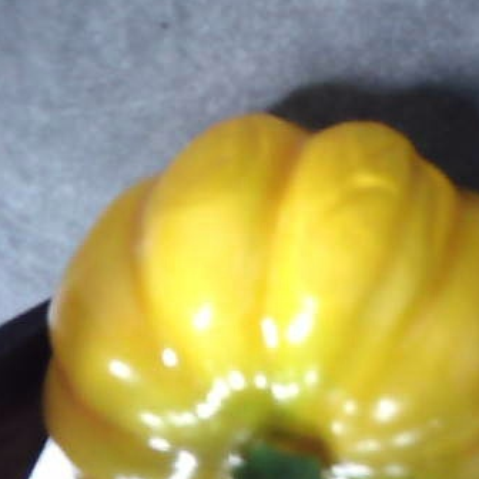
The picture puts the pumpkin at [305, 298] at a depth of 0.081 meters.
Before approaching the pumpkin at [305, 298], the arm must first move 0.003 meters left and 0.026 meters up.
